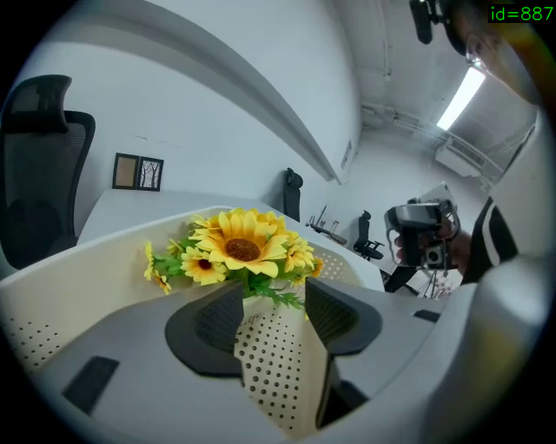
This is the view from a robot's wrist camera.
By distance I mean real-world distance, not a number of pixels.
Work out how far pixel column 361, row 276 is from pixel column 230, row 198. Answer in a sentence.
They're about 0.86 metres apart.
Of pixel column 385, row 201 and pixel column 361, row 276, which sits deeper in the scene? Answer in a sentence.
Pixel column 385, row 201 is further.
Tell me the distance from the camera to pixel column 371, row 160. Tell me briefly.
Around 2.37 metres.
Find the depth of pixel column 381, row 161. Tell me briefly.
Looks like 2.24 metres.
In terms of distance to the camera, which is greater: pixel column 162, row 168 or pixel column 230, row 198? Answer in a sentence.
I think pixel column 230, row 198.
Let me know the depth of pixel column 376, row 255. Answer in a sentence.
That's 2.03 metres.
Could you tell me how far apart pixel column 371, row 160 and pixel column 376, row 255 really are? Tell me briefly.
Approximately 2.00 metres.
